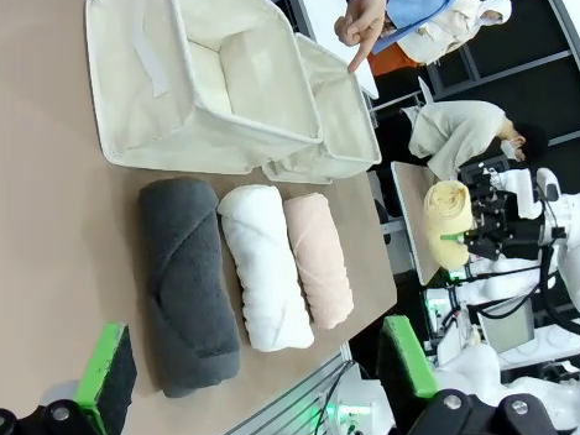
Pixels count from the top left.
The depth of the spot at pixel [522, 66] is 339.6 centimeters.
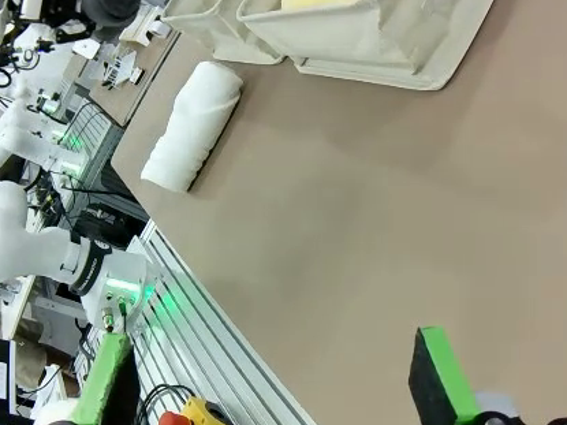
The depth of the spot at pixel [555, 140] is 34.6 centimeters.
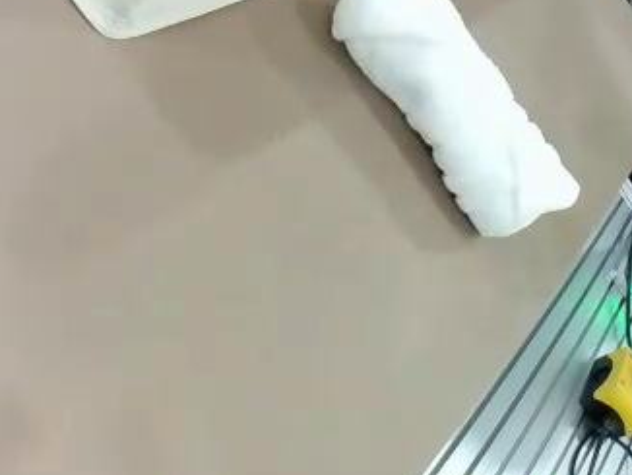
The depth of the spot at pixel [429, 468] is 40.5 centimeters.
